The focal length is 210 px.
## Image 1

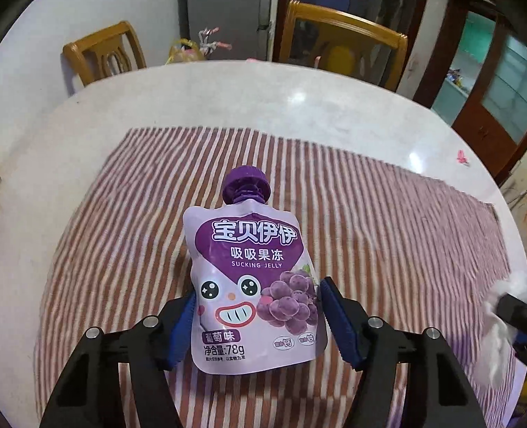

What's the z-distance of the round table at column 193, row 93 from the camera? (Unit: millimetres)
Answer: roughly 297 millimetres
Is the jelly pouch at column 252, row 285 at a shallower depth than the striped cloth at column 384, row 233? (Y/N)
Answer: Y
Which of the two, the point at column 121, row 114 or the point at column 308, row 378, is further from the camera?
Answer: the point at column 121, row 114
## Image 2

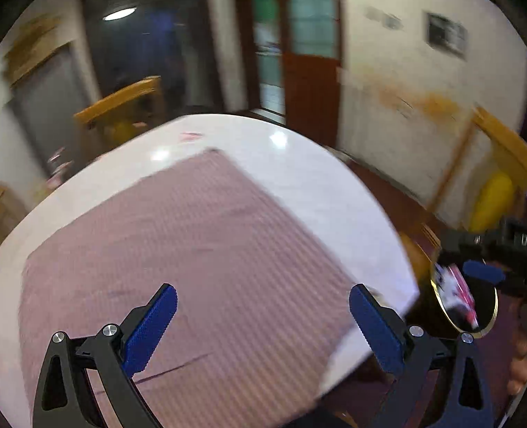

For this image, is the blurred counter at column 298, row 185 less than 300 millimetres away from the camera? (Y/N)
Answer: N
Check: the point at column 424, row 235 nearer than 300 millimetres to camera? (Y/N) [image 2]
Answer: N
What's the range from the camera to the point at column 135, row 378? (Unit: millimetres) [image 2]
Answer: roughly 155 millimetres
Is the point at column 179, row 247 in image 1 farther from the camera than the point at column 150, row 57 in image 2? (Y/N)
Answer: N
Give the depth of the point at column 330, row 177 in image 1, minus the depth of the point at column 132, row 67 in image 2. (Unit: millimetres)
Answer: -1492 millimetres
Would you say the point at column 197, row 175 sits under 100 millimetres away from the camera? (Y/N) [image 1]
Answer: N
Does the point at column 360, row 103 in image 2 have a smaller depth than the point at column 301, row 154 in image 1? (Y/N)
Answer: N
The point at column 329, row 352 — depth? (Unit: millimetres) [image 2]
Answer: roughly 175 millimetres
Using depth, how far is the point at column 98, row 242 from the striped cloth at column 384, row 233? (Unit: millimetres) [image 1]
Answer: roughly 258 millimetres
